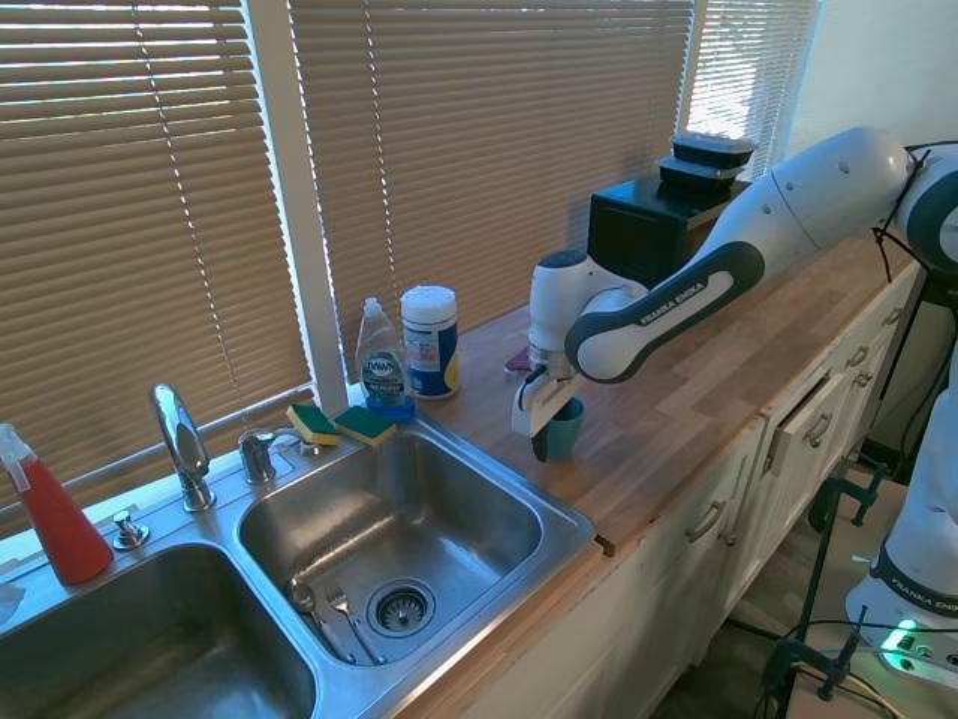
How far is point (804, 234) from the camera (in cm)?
66.3
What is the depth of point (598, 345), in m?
0.748
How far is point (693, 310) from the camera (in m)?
0.705
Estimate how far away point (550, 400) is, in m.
0.919
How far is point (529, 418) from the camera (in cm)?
88.4
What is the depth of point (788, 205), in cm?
66.5
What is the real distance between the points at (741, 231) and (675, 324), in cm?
12.5
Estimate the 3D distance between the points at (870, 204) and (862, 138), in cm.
6.7
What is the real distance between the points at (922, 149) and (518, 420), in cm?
58.4
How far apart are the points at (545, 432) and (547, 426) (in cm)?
1.0
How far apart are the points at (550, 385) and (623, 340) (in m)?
0.187
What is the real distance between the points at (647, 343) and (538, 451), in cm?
32.5
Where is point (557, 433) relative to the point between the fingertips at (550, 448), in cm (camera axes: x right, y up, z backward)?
1.5, 2.4, -1.4
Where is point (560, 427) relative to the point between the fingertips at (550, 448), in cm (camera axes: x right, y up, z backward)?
1.8, 3.5, -0.4
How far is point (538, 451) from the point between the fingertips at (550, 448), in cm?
4.5
